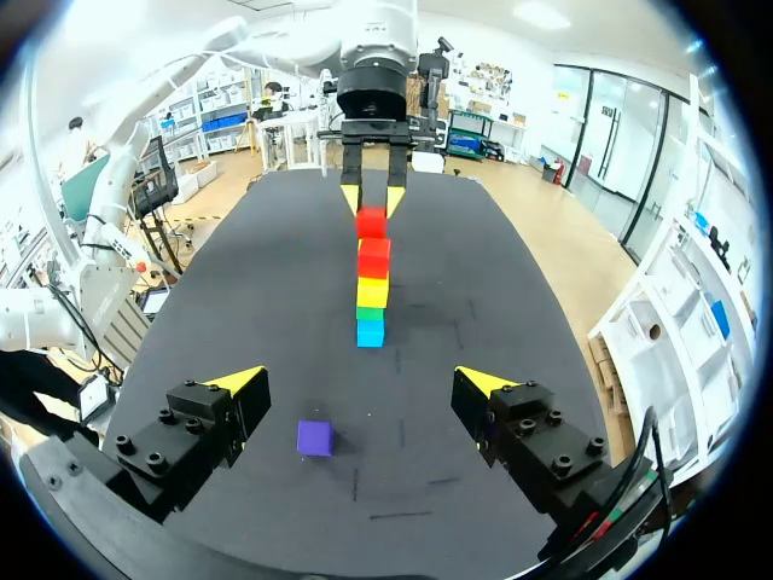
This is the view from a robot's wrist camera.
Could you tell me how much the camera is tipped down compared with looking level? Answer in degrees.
46

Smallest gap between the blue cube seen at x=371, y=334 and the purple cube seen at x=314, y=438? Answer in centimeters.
11

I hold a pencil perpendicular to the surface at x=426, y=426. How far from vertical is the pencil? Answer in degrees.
0

